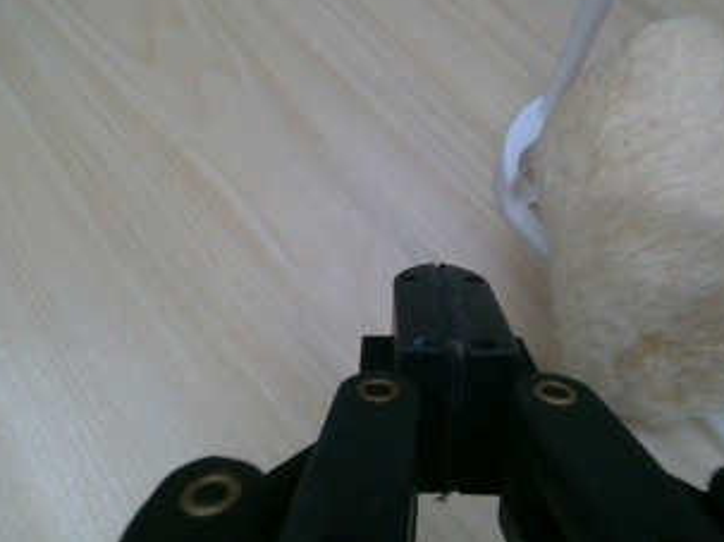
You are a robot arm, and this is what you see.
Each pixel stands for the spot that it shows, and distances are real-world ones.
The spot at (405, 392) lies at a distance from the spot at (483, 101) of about 16 cm.
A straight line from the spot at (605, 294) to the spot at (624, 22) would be 16 cm long.
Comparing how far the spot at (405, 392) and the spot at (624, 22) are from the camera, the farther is the spot at (624, 22).
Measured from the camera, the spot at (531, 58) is 21 cm away.
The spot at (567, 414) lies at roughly 6 cm from the camera.
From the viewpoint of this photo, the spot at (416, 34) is 21 cm away.
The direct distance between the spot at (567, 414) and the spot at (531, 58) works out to 18 cm.
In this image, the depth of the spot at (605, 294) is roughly 12 cm.
